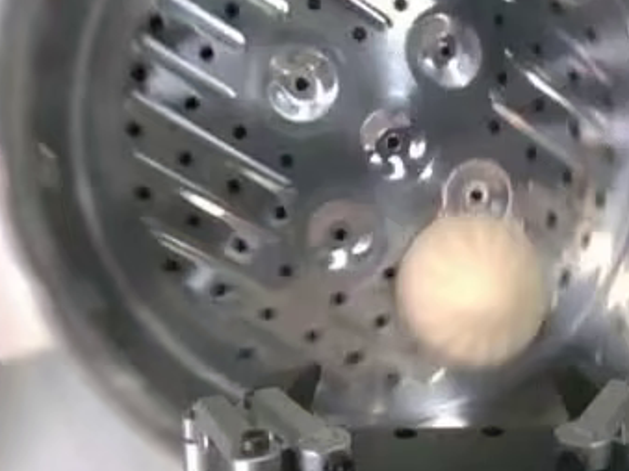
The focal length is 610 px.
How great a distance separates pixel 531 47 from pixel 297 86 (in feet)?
0.39

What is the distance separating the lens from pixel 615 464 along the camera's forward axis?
0.457 ft

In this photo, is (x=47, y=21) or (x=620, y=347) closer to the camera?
(x=47, y=21)

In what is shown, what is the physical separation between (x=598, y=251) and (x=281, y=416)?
21.6 cm

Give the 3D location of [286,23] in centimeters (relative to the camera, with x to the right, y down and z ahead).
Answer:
(-1.2, -9.8, 28.9)

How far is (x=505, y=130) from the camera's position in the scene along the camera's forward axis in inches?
11.84

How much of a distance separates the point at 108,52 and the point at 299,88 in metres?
0.08

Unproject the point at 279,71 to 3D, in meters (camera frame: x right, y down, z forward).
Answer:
(-0.015, -0.076, 0.292)

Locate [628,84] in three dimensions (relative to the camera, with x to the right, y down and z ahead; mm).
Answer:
(159, -77, 290)

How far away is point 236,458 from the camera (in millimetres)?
147

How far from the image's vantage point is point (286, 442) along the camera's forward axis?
0.519ft

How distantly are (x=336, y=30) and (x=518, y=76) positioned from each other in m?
0.09

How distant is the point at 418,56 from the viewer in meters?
0.29

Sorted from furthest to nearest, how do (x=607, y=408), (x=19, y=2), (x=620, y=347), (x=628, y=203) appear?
1. (x=628, y=203)
2. (x=620, y=347)
3. (x=19, y=2)
4. (x=607, y=408)

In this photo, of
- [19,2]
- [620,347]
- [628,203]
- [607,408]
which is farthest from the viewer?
[628,203]

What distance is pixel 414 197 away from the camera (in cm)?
30.5

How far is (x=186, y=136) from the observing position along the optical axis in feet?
0.96

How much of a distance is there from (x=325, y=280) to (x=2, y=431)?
280mm

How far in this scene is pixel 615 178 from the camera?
0.998ft

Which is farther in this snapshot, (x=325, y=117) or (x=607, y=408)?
(x=325, y=117)

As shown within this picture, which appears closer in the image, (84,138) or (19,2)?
(19,2)

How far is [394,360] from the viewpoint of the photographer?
31.9 cm

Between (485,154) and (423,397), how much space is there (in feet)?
0.43
